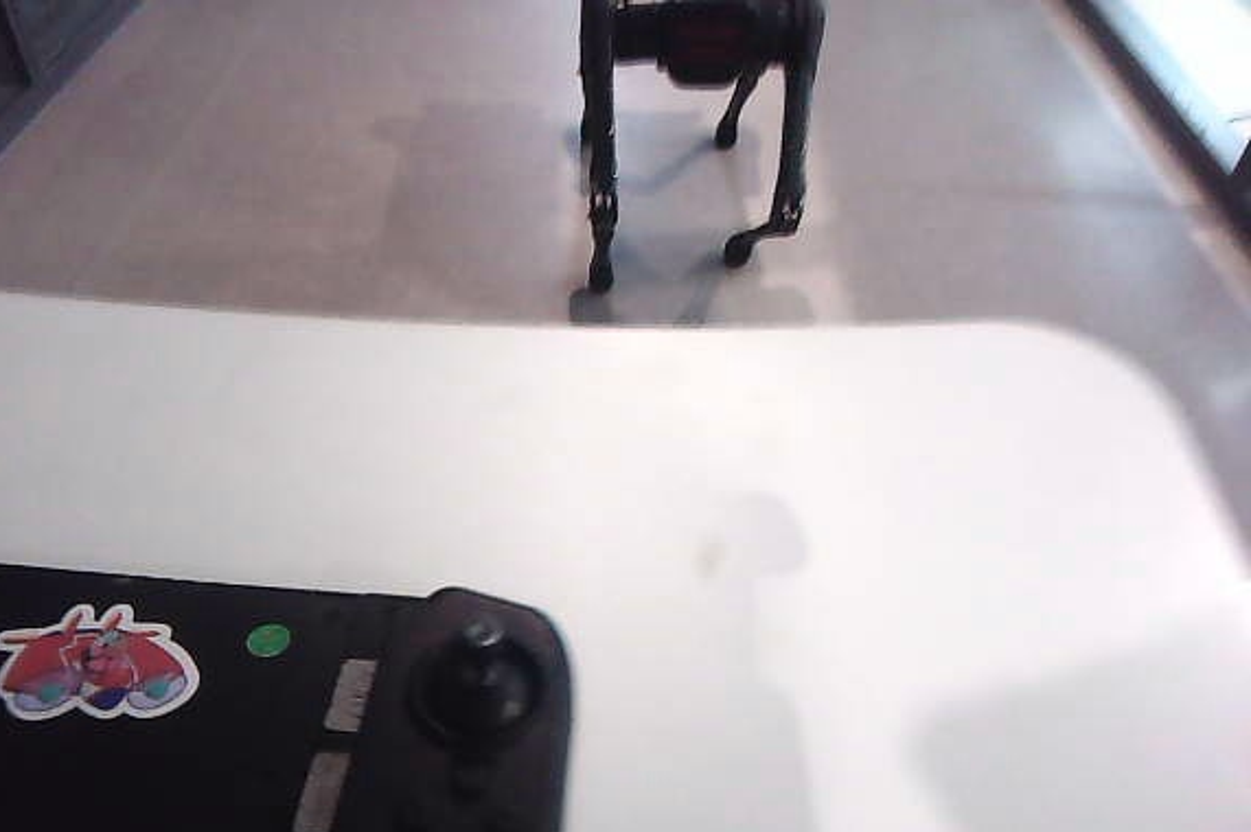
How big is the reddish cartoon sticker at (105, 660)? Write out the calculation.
True span ≈ 4.1 cm
Edges: (5, 663), (192, 659)
Span in the image = sqrt((192 - 5)^2 + (663 - 659)^2) = 187 px
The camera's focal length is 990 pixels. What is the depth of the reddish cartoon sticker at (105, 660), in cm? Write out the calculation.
Depth = focal length * true span / span in the image = 990 * 4.1 / 187 = 21.7 cm
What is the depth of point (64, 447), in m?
0.32
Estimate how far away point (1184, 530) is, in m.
0.30
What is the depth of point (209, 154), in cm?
184.7
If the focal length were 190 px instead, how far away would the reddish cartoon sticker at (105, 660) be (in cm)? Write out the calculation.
Depth = focal length * true span / span in the image = 190 * 4.1 / 187 = 4.2 cm
